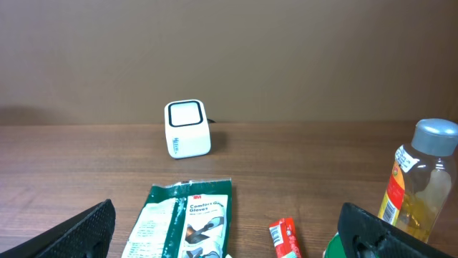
Along the gripper's pointing direction, the thin red packet lies ahead of the fingertips by 138 mm.
Along the gripper's pointing direction, the yellow-labelled bottle lies ahead of the fingertips by 108 mm.
The planar move that aligns the end effector with the thin red packet is 68 mm to the right and 162 mm down.
For alignment with the yellow-labelled bottle, the direction of travel is right.
